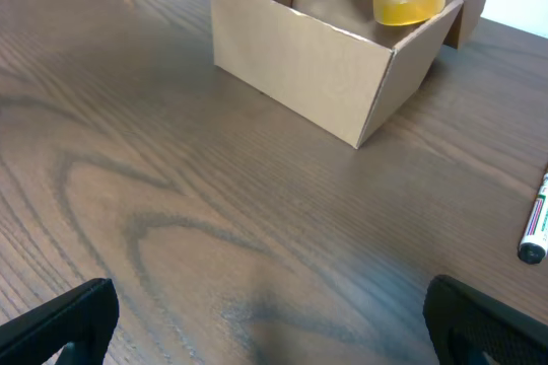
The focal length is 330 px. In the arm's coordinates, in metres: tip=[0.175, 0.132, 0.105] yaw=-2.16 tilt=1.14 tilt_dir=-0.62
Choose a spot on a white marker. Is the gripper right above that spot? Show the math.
White marker: pixel (535, 242)
Going straight down, the gripper lands: below the picture
Error right in the picture ≈ 0.198 m
Error up in the picture ≈ 0.085 m
Picture right, in the arm's axes = (cos(yaw), sin(yaw)) = (cos(-2.16), sin(-2.16)) = (-0.556, -0.831)
Picture up, in the arm's axes = (-sin(yaw), cos(yaw)) = (0.831, -0.556)
Move = error right × picture right + error up × picture up = 0.198 × (-0.556, -0.831) + 0.085 × (0.831, -0.556) = (-0.039, -0.212) m
Goal = tip + move = (0.175, 0.132) + (-0.039, -0.212) = (0.136, -0.080) m
Length of the move = √((-0.039)² + (-0.212)²) = 0.216 m
Lined up (within 0.02 m)? 0.216 ≥ 0.02, so no
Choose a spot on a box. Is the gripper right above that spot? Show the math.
Box: pixel (338, 65)
Going straight down, the gripper lands: below the picture
Error right in the picture ≈ 0.059 m
Error up in the picture ≈ 0.209 m
Picture right, in the arm's axes = (cos(yaw), sin(yaw)) = (cos(-2.16), sin(-2.16)) = (-0.556, -0.831)
Picture up, in the arm's axes = (-sin(yaw), cos(yaw)) = (0.831, -0.556)
Move = error right × picture right + error up × picture up = 0.059 × (-0.556, -0.831) + 0.209 × (0.831, -0.556) = (0.141, -0.165) m
Goal = tip + move = (0.175, 0.132) + (0.141, -0.165) = (0.316, -0.033) m
Length of the move = √(0.141² + (-0.165)²) = 0.217 m
Lined up (within 0.02 m)? 0.217 ≥ 0.02, so no
